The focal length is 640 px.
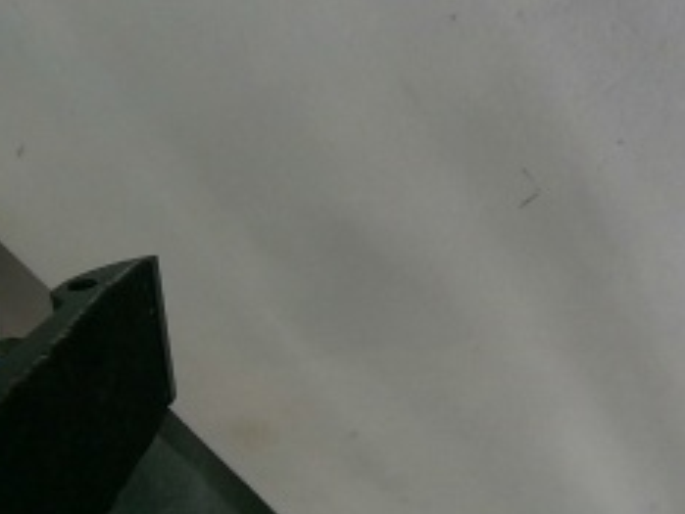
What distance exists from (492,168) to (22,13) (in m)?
0.10

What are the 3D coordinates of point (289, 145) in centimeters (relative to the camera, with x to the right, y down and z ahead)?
(-1.1, -2.3, 13.5)

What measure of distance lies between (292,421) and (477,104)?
0.281 feet

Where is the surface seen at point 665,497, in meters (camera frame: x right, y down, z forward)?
(0.084, 0.063, 0.159)

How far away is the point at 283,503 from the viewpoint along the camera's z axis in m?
0.17

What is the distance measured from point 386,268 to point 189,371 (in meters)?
0.05

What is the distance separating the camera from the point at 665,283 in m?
0.14

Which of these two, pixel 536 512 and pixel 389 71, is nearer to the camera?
pixel 389 71

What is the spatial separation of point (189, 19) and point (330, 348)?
0.250 ft

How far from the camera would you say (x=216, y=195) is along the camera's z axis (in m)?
0.14

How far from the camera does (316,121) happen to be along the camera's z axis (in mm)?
133

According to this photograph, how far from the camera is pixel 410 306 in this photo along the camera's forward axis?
145 millimetres

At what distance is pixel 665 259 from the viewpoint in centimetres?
13.9

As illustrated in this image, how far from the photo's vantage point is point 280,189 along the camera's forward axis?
13.8cm

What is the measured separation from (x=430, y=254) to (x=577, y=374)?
0.155 feet

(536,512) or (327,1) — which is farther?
(536,512)

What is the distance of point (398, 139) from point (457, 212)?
2.1cm

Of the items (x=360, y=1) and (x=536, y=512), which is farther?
(x=536, y=512)

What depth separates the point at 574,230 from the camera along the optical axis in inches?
5.44

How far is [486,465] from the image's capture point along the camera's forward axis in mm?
158

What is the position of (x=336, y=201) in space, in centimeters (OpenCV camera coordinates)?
(-0.1, -1.2, 13.8)
